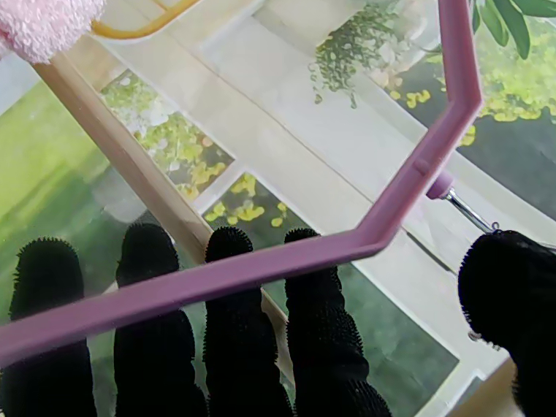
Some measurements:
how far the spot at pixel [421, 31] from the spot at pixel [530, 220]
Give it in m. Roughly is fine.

0.19

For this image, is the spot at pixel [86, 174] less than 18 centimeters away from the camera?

No.

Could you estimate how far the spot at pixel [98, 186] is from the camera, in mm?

311

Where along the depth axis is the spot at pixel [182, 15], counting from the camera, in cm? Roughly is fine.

36

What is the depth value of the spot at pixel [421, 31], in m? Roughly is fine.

0.36

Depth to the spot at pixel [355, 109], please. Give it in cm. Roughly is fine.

33

